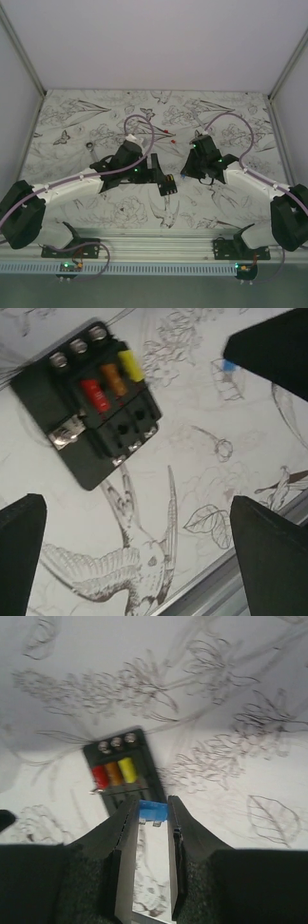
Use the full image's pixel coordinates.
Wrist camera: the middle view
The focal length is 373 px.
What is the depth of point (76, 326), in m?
0.222
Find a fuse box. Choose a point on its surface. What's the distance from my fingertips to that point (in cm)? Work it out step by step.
Where the fingertips would meet: pixel (125, 502), depth ≈ 15.0 cm
Fuse box: pixel (88, 409), depth ≈ 21.4 cm
Forward = object depth − fingertip depth = 21.4 − 15.0 = 6.4 cm
Right of the fingertips ≈ -2.4 cm
Down from the fingertips ≈ -4.6 cm
Total distance = √(forward² + right² + down²) = √(6.4² + (-2.4)² + (-4.6)²) = 8.2 cm
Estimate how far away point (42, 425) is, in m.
0.217
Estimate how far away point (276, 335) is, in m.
0.180
